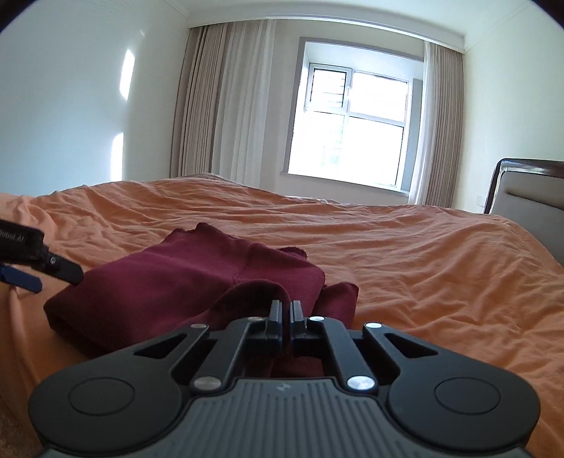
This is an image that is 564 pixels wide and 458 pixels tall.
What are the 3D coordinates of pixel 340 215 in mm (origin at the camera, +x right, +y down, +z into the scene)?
(167, -86, 763)

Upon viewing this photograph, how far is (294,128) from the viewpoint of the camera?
2703 millimetres

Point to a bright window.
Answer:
[348, 127]

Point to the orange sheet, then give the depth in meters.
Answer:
(423,264), 0.431 meters

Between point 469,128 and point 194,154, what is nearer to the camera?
point 469,128

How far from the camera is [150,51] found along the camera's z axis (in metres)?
1.831

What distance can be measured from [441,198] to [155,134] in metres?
3.158

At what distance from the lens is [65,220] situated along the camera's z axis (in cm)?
42.4

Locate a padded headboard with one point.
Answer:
[529,197]

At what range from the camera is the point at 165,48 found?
203.6cm

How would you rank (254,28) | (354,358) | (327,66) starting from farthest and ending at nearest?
(327,66), (254,28), (354,358)

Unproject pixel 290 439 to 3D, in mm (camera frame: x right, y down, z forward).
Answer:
(1, 37, 39)

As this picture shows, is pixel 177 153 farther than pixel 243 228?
Yes

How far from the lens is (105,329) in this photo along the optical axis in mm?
145

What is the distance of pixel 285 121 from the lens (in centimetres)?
265.5

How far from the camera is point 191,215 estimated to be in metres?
0.586

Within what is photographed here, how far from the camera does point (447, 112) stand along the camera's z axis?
2124 millimetres

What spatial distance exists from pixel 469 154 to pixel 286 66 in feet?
7.106

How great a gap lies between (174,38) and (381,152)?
2.962m

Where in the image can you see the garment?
(169, 282)

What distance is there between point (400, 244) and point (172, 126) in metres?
3.012
